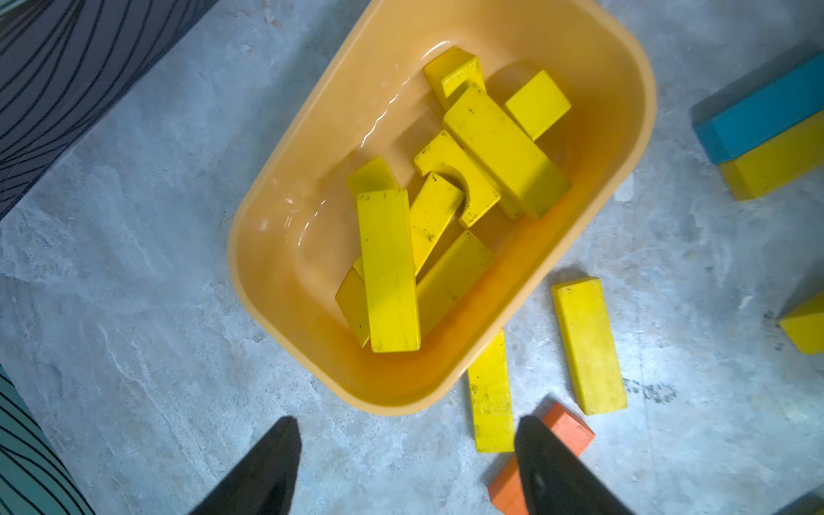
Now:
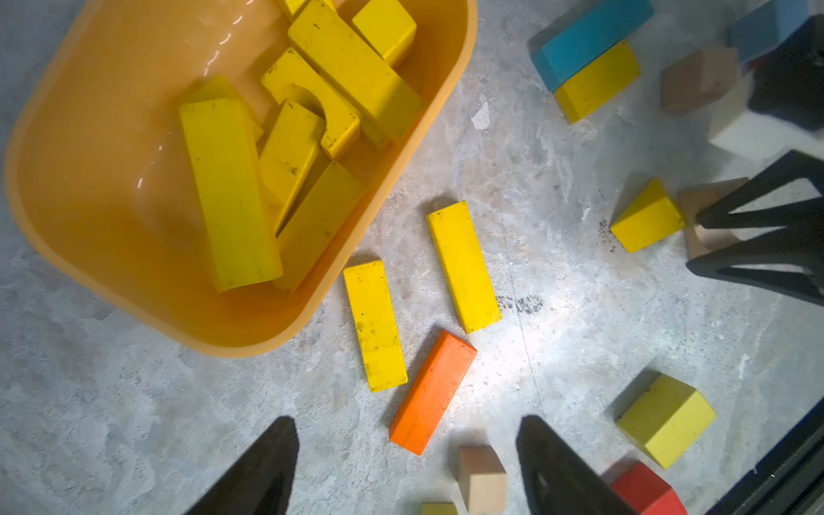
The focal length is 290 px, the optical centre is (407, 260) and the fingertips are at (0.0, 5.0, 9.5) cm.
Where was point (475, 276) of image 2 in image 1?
[602, 357]
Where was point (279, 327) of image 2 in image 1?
[414, 392]
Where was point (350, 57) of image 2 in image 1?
[500, 139]
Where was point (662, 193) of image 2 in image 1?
out of view
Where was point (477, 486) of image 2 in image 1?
out of view
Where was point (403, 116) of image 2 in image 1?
[548, 197]
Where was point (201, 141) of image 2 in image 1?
[370, 225]
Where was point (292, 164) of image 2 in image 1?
[429, 231]
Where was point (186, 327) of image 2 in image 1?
[325, 367]
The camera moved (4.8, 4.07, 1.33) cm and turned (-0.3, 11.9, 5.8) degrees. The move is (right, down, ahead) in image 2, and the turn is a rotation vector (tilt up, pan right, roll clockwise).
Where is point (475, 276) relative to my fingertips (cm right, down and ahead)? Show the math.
Same point in image 1: (602, 357)
Lens distortion: small
Without the rotation = (602, 357) rotated by (0.3, -11.9, -5.8) degrees = (532, 330)
Parallax in x = 532 - 475 = 57 px
Pixels from centre = 532 - 407 = 125 px
Depth = (focal length · move right - pixels from centre · move ahead) / parallax = (290 · 4.8 - 125 · 1.33) / 57 = (1392 - 166.25) / 57 = 1225.75 / 57 = 21.5 cm
Right of the camera = (x - centre x) · depth / focal length = (475 - 407) · 21.5 / 290 = 5.0 cm
Down from the camera = (y - centre y) · depth / focal length = (276 - 260) · 21.5 / 290 = 1.2 cm
Offset = (right, down, depth) - fingertips = (5.0, 1.2, 21.5) - (0.0, 5.0, 9.5) = (5.0, -3.8, 12.0) cm
Would the fingertips close on that exact spot? no
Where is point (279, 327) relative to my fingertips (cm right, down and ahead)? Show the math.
Same point in image 1: (414, 392)
Lens distortion: small
Without the rotation = (414, 392) rotated by (0.3, -11.9, -5.8) degrees = (367, 393)
Parallax in x = 367 - 279 = 88 px
Pixels from centre = 367 - 407 = -40 px
Depth = (focal length · move right - pixels from centre · move ahead) / parallax = (290 · 4.8 - (-40) · 1.33) / 88 = (1392 - (-53.2)) / 88 = 1445.2 / 88 = 16.4 cm
Right of the camera ≈ -7.2 cm
Down from the camera ≈ 3.5 cm
Offset = (right, down, depth) - fingertips = (-7.2, 3.5, 16.4) - (0.0, 5.0, 9.5) = (-7.2, -1.5, 6.9) cm
Would the fingertips close on that exact spot? no
